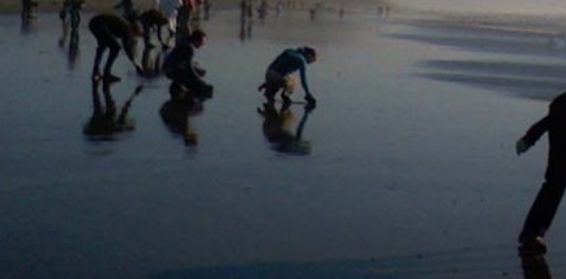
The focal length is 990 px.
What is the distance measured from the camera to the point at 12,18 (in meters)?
44.6

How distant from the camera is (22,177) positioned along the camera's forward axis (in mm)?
9611

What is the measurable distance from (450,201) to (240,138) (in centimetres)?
398

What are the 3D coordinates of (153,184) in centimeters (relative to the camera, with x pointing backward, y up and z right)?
(-958, -42, -120)

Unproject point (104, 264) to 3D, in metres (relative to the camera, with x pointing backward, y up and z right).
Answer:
(-6.88, -0.82, -1.17)

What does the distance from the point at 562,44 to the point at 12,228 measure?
131ft

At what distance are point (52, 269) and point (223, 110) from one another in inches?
348

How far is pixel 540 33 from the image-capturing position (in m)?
60.3

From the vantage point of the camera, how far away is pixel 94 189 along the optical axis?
9.24m

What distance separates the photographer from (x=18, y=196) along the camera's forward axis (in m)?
8.82

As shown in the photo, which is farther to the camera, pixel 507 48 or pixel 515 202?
pixel 507 48

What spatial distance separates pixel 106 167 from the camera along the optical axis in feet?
33.9

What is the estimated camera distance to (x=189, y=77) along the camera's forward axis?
16.5 meters

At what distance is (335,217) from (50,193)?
8.21 ft

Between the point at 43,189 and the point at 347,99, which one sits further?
the point at 347,99

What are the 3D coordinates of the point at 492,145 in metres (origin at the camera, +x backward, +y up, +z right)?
(-12.74, -0.08, 2.72)

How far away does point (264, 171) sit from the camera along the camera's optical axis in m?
10.5

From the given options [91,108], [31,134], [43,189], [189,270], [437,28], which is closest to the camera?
[189,270]

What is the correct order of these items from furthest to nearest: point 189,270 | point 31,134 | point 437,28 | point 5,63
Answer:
1. point 437,28
2. point 5,63
3. point 31,134
4. point 189,270

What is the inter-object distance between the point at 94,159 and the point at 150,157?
62 centimetres

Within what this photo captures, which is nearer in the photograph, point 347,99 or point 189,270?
point 189,270

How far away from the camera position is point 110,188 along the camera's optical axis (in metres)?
9.32

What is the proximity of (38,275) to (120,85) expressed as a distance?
11.9m
